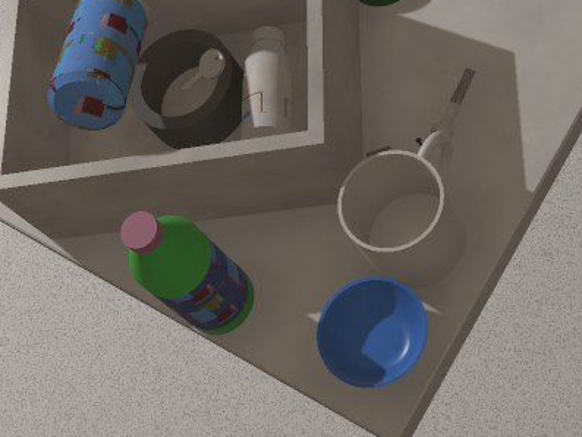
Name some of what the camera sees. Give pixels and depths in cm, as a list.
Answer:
- bolt [455, 103]: 112.9 cm
- key [207, 68]: 117.6 cm

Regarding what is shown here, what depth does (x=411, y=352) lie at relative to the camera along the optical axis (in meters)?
1.067

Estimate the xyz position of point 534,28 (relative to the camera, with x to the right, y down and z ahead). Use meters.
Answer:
(0.213, -0.166, 1.147)

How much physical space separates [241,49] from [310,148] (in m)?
0.225

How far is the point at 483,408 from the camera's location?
1858 millimetres

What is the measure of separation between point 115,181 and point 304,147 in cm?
17.0

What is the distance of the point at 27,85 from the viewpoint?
1185mm

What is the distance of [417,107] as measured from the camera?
1155mm

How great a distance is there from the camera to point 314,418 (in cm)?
193.1

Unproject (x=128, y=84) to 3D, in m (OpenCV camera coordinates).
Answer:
(-0.135, -0.111, 1.091)

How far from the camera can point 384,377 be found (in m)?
1.062

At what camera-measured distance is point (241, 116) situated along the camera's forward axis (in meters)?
1.199

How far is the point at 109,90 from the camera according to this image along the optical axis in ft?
3.492
